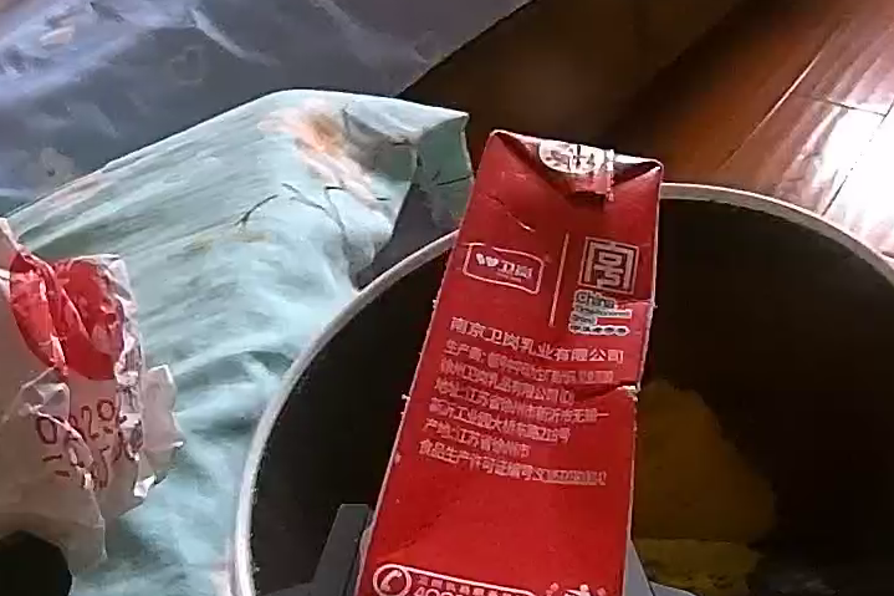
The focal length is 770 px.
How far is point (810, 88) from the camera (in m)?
1.042
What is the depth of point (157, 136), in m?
0.583
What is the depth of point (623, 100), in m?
1.046
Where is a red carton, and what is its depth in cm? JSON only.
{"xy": [501, 521], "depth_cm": 9.0}
